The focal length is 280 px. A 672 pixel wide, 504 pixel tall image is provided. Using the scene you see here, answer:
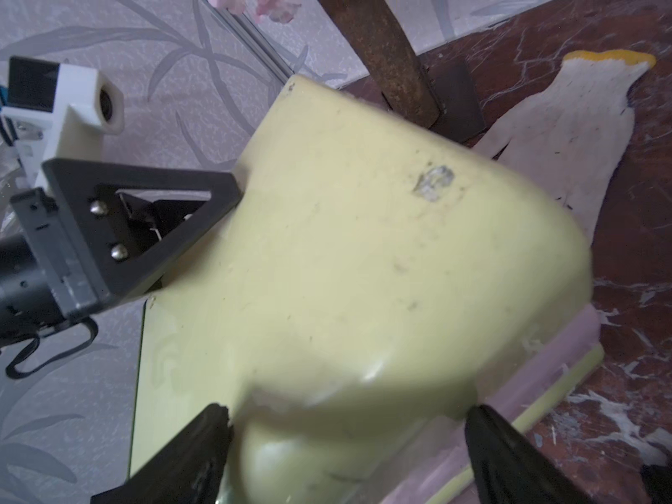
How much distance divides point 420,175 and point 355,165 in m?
0.028

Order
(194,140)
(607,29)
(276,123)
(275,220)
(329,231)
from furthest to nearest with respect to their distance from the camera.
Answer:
(194,140), (607,29), (276,123), (275,220), (329,231)

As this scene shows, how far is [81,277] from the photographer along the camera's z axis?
133 millimetres

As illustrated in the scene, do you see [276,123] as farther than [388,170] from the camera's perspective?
Yes

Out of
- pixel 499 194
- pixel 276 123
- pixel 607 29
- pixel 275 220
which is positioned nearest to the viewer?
pixel 499 194

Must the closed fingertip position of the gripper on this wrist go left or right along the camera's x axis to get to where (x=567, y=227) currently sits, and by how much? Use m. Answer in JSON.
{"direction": "right", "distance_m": 0.054}

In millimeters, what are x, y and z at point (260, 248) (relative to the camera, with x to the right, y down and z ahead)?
(-34, -1, 132)

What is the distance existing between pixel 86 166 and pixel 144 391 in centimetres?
12.4

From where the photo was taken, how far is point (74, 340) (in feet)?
1.738

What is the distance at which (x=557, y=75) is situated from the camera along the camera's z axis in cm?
30.1

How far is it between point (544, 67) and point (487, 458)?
412 millimetres

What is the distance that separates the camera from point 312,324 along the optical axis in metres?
0.094

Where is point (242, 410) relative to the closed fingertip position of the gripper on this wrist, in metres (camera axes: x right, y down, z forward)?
(-0.037, 0.001, 0.006)

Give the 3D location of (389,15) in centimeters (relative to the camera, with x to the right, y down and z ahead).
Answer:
(5.9, -23.8, 30.6)

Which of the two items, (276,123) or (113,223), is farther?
(276,123)

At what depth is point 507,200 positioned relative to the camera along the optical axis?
7.1 centimetres

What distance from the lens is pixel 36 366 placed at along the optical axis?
506 millimetres

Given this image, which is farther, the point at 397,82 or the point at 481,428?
the point at 397,82

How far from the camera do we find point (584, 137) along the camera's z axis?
264 mm

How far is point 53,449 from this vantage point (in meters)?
0.532

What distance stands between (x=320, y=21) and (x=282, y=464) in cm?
68.2

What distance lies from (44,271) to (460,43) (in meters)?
0.546

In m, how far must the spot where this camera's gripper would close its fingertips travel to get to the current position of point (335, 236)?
0.057

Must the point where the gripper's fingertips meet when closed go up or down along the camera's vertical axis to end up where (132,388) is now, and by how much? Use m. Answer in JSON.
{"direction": "down", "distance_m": 0.210}

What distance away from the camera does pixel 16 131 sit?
0.581 feet

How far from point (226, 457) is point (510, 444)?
86 mm

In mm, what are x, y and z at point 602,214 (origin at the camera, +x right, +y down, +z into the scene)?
(233, -30, 238)
